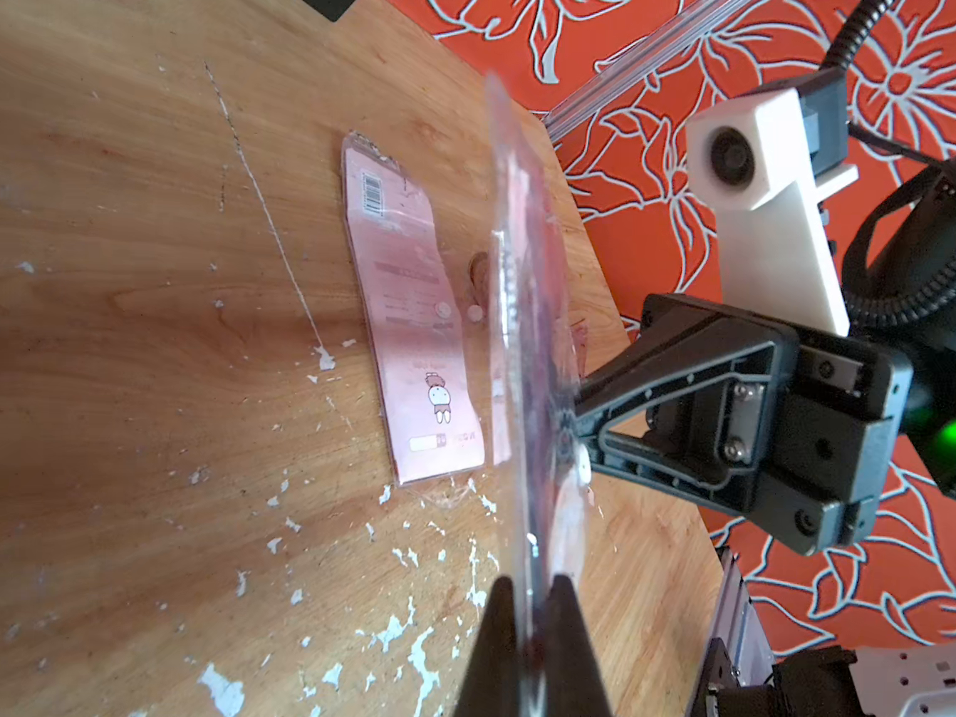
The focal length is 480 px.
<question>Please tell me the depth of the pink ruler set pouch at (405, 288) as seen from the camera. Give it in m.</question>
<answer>0.338m</answer>
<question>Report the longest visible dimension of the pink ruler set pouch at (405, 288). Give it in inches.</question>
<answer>8.7in</answer>
